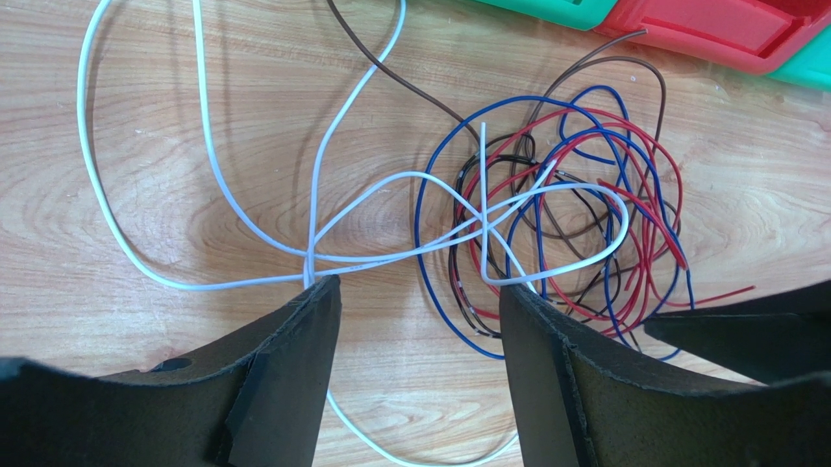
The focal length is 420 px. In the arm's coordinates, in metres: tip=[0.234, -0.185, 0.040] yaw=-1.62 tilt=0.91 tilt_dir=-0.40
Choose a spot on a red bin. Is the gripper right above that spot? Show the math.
Red bin: pixel (745, 34)
Going straight down, the gripper lands at: (389, 279)
Error right in the picture ≈ 0.163 m
Error up in the picture ≈ 0.114 m
Picture right, in the arm's axes = (cos(yaw), sin(yaw)) = (cos(-1.62), sin(-1.62)) = (-0.049, -0.999)
Picture up, in the arm's axes = (-sin(yaw), cos(yaw)) = (0.999, -0.049)
Move = error right × picture right + error up × picture up = 0.163 × (-0.049, -0.999) + 0.114 × (0.999, -0.049) = (0.106, -0.168) m
Goal = tip + move = (0.234, -0.185) + (0.106, -0.168) = (0.340, -0.353) m
Distance to move = √(0.106² + (-0.168)²) = 0.199 m
Lined up (within 0.02 m)? 0.199 ≥ 0.02, so no
